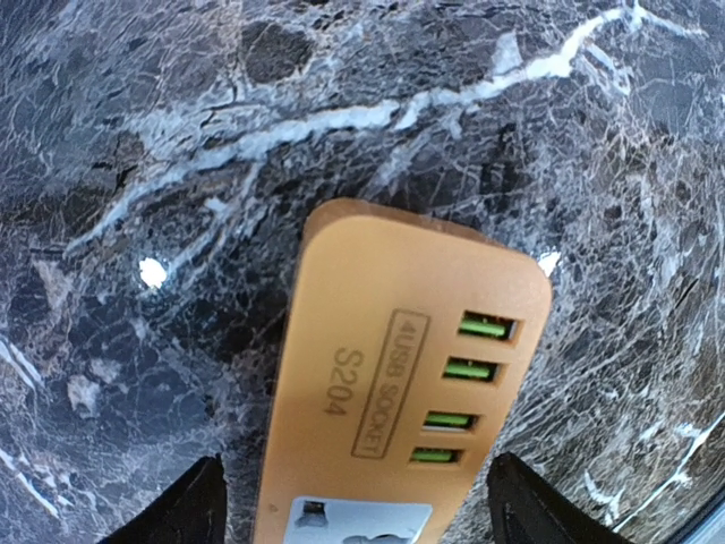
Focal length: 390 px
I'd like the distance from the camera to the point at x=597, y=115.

3.6 inches

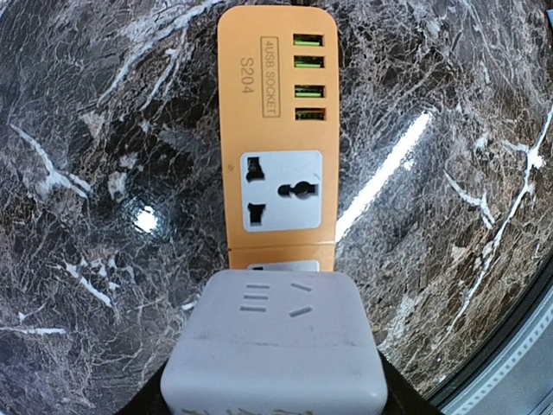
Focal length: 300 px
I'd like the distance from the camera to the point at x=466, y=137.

6.2 inches

